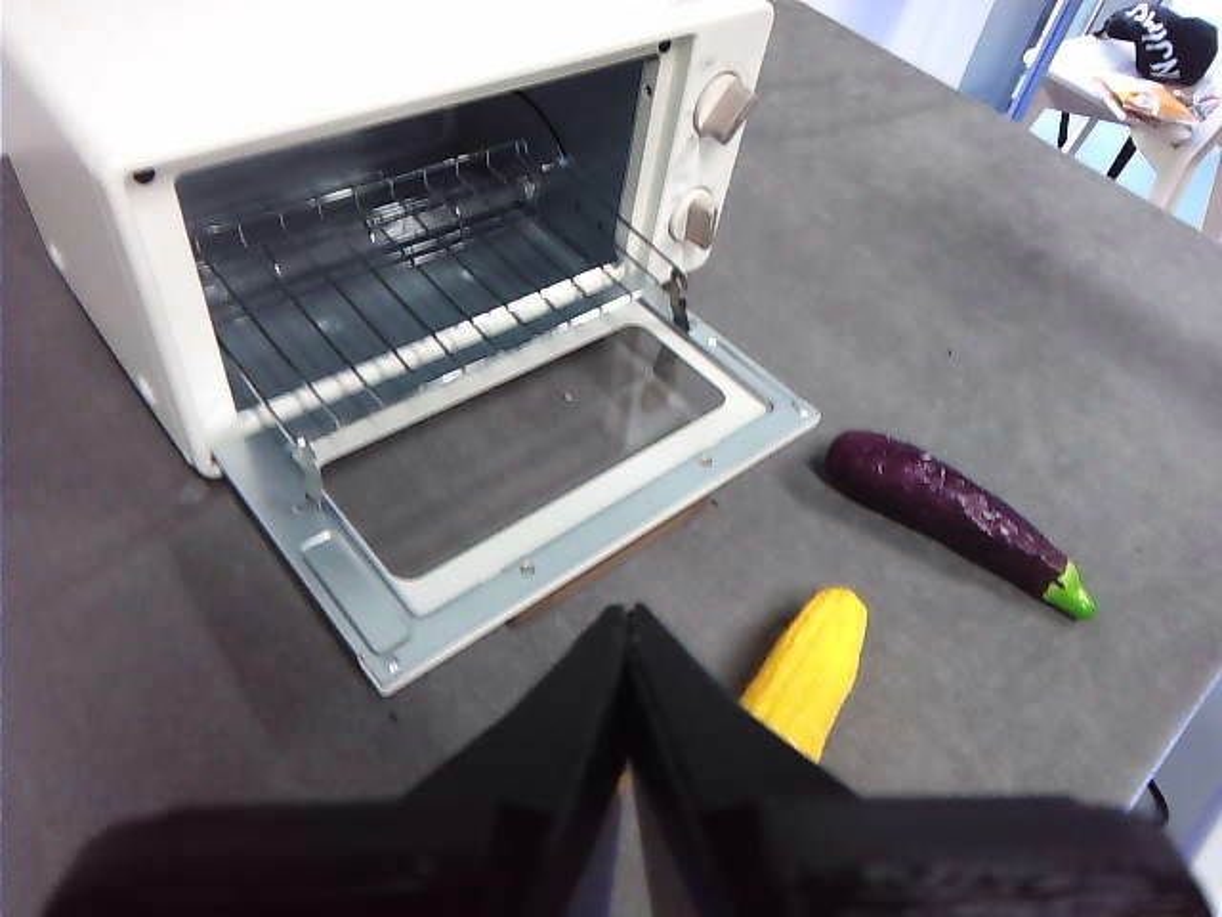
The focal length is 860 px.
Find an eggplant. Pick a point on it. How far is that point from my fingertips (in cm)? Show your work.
Where the fingertips would meet: pixel (632, 667), depth ≈ 12.3 cm
Eggplant: pixel (884, 472), depth ≈ 50.9 cm
Forward = object depth - fingertip depth = 50.9 - 12.3 = 38.6 cm
Right of the fingertips ≈ 15.1 cm
Down from the fingertips ≈ -2.2 cm
Distance = √(forward² + right² + down²) = √(38.6² + 15.1² + (-2.2)²) = 41.5 cm
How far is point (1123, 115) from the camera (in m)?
1.712
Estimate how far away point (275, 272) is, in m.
0.545
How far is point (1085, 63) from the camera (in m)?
1.805
